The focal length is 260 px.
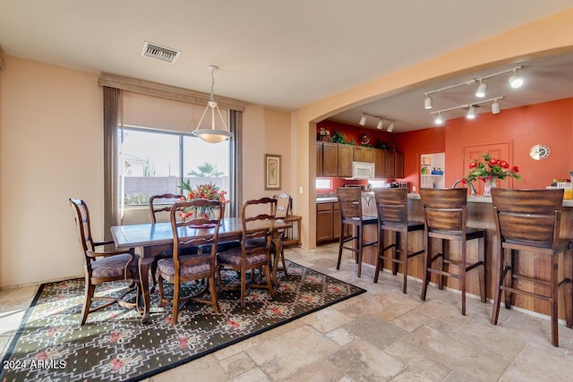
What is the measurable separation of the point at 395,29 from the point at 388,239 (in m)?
2.59

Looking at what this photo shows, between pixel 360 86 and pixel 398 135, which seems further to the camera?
pixel 398 135

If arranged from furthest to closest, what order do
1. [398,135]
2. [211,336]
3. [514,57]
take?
1. [398,135]
2. [514,57]
3. [211,336]

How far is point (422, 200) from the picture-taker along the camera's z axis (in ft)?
9.30

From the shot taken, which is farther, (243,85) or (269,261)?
(243,85)

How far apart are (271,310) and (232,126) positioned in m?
3.24

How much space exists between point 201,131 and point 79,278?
8.53 ft

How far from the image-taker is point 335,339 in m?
2.11

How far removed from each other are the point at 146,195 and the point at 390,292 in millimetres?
3701

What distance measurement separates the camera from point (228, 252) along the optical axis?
284cm

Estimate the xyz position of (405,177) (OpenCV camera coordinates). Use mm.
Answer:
(3378, -382, 7387)

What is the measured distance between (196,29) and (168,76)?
1.34 m

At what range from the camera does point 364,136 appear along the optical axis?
681 centimetres

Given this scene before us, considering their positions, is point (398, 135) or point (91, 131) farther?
point (398, 135)

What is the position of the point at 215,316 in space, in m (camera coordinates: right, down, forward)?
(-0.68, 1.19, 2.47)

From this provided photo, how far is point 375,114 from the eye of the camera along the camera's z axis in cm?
558

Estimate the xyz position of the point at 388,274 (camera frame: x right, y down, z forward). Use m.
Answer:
(1.43, 1.17, 3.66)

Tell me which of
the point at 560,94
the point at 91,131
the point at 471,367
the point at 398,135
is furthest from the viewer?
the point at 398,135

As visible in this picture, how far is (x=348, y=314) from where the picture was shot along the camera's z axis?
2514 mm

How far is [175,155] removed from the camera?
4277 millimetres

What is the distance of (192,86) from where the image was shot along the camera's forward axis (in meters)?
4.01

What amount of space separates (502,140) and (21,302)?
309 inches

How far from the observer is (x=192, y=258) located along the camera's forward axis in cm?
241
